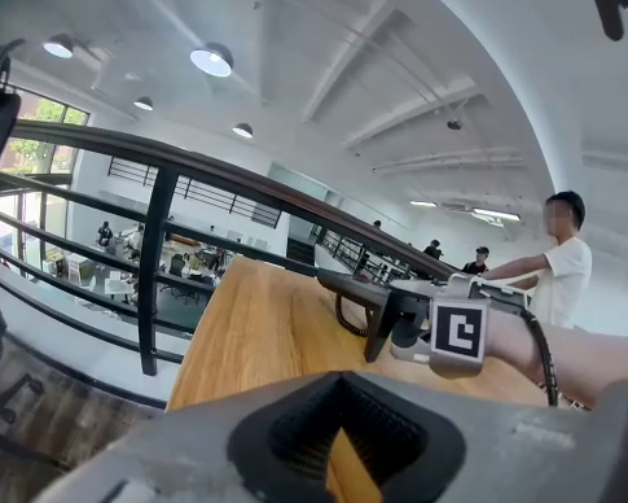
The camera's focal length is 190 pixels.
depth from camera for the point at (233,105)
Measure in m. 4.794 meters
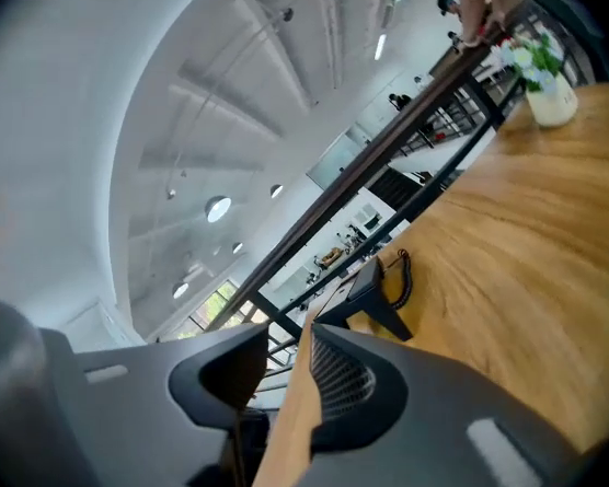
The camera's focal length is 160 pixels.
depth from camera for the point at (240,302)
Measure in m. 0.806 meters
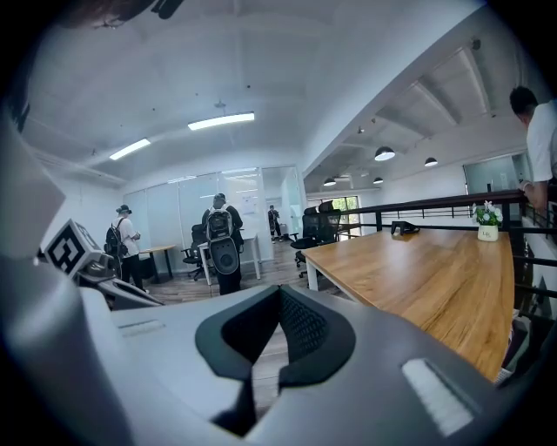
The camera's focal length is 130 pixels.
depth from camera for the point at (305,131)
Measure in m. 2.946 meters
